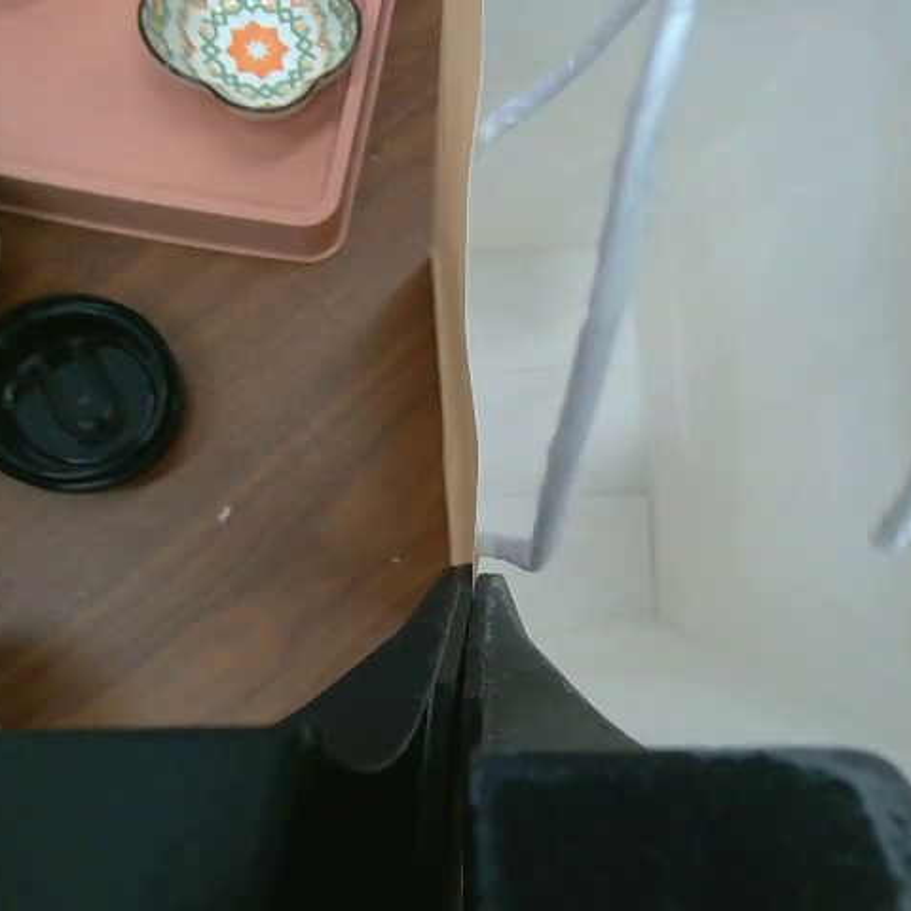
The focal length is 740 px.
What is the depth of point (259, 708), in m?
0.37
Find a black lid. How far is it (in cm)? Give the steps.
Position in the image: (71, 388)
Endpoints: (71, 295), (71, 490)
Size in the image = 490 − 295 = 195 px
Physical size ≈ 8.9 cm
Distance = focal length × physical size ÷ size in the image = 740 × 8.9 ÷ 195 = 33.8 cm
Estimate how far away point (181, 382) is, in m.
0.35
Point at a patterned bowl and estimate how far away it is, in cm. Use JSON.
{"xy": [260, 55], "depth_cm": 37.1}
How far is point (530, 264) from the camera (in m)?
0.36
